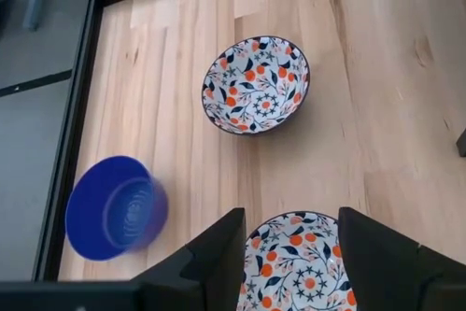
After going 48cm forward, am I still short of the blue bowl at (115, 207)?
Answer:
no
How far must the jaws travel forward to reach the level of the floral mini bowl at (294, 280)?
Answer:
13.9cm
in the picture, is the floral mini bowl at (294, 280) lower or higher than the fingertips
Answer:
lower
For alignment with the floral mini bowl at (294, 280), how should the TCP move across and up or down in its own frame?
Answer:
right 1.6cm, down 14.1cm
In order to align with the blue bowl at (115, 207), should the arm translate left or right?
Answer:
left
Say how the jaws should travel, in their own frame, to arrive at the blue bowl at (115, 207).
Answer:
left 20.6cm, down 12.1cm, forward 25.0cm
